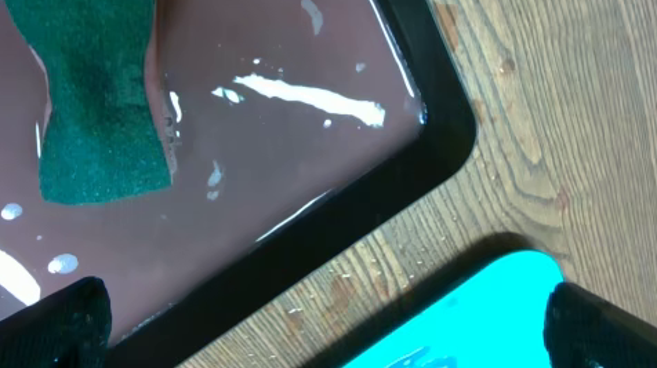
If the end effector should aim straight at the sponge near <84, 19>, what in-plane move is needed?
a) left: 9.1 cm, then down: 4.0 cm
b) right: 9.1 cm, then up: 4.0 cm
c) right: 9.1 cm, then down: 4.0 cm
d) left: 9.1 cm, then up: 4.0 cm
d
Could you estimate how far the sponge near <84, 19> is from the camera?
a) 3.5 cm
b) 7.6 cm
c) 16.7 cm
d) 1.6 cm
c
